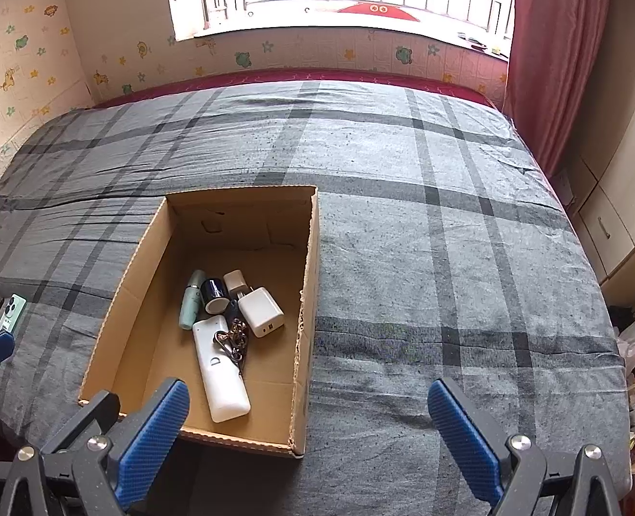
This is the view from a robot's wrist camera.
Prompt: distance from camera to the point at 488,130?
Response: 71.0 centimeters

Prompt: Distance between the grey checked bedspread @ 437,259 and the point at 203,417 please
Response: 39.5 centimeters

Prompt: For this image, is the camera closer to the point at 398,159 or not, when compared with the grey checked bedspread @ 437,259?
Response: no

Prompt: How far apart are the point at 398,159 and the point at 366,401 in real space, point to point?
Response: 49.4 centimeters

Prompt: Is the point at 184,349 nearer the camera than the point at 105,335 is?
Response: no

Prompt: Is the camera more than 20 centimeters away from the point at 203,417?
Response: yes

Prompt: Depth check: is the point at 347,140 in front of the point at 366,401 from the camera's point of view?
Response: no

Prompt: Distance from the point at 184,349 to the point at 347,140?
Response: 54.8 centimeters

